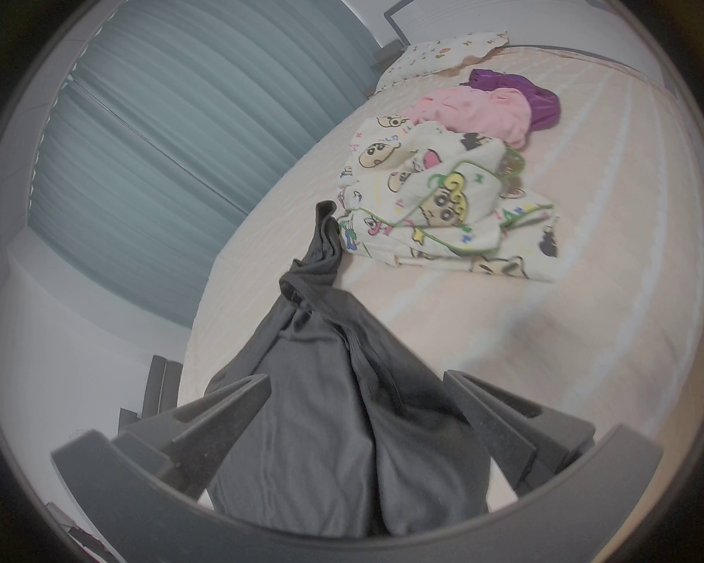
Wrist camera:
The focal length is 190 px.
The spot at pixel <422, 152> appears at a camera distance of 14.8 centimeters.
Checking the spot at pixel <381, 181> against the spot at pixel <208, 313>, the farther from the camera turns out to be the spot at pixel <208, 313>.
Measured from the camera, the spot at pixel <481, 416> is 5.6 centimeters away.
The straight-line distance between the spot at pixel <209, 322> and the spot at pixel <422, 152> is 75.8 centimeters.
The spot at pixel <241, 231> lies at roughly 98.1 centimeters from the camera.
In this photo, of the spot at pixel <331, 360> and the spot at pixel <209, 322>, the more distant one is the spot at pixel <209, 322>.
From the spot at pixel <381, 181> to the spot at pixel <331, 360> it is 19.9 centimeters.
